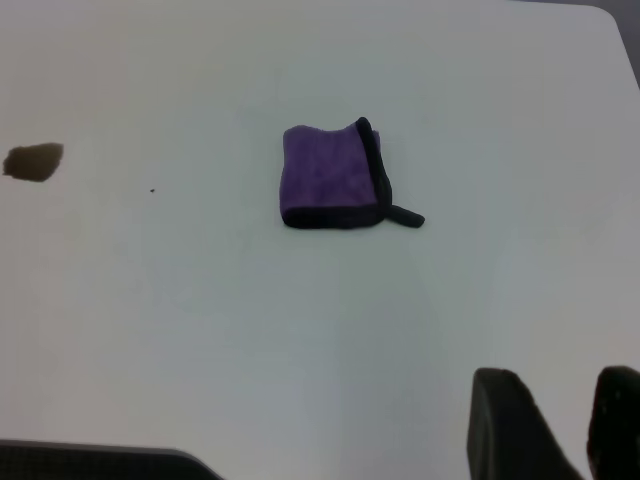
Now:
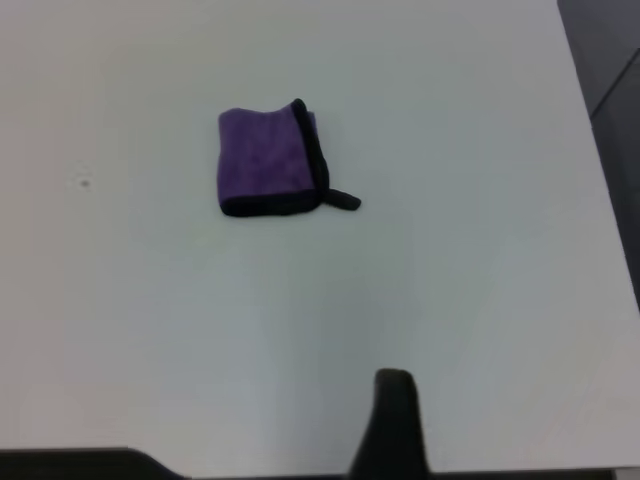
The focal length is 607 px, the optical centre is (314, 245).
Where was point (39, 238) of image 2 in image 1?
[103, 240]
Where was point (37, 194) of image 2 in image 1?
[105, 199]
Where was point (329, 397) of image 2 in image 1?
[389, 413]
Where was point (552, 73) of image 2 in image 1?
[621, 105]
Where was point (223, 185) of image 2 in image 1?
[285, 197]
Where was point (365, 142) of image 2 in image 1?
[429, 163]
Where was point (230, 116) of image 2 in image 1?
[295, 133]
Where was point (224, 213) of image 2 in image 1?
[286, 224]
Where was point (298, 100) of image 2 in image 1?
[363, 118]
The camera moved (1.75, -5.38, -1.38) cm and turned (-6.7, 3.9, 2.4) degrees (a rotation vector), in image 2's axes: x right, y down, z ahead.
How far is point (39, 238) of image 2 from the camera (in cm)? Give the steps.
Same point in image 1: (103, 240)
Lens distortion: small
Without the rotation = (103, 240) rotated by (6.7, -3.9, -2.4) degrees = (52, 178)
Parallax in y = 178 - 238 = -60 px
Pixels from centre = 178 - 245 = -67 px
Depth = (focal length * move down - pixels from centre * move ahead) / parallax = (607 * (-5.38) - (-67) * (-1.38)) / (-60) = (-3265.66 - 92.46) / (-60) = -3358.12 / (-60) = 56.0 cm
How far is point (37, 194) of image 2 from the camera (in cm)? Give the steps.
Same point in image 1: (105, 199)
Lens distortion: small
Without the rotation = (105, 199) rotated by (6.7, -3.9, -2.4) degrees = (51, 135)
Parallax in y = 135 - 194 = -59 px
Pixels from centre = 135 - 245 = -110 px
Depth = (focal length * move down - pixels from centre * move ahead) / parallax = (607 * (-5.38) - (-110) * (-1.38)) / (-59) = (-3265.66 - 151.8) / (-59) = -3417.46 / (-59) = 57.9 cm
